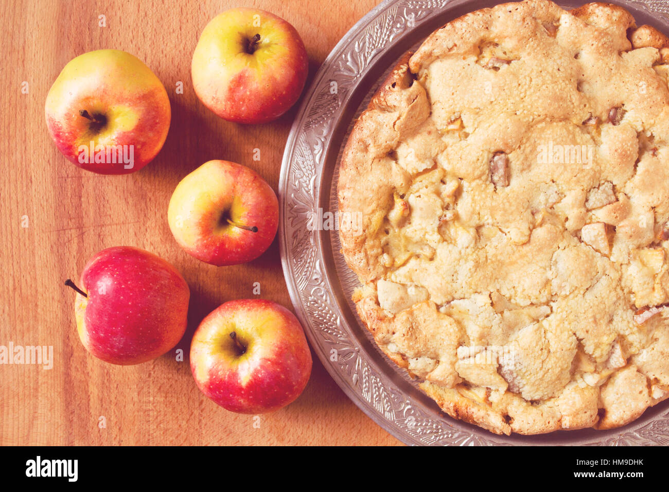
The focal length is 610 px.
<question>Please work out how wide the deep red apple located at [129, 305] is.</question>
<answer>About 0.068 m.</answer>
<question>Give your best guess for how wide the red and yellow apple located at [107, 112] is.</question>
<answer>About 0.074 m.</answer>
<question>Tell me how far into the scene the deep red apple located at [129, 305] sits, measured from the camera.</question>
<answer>About 0.349 m.</answer>
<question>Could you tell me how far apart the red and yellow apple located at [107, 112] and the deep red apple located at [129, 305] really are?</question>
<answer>About 0.112 m.</answer>
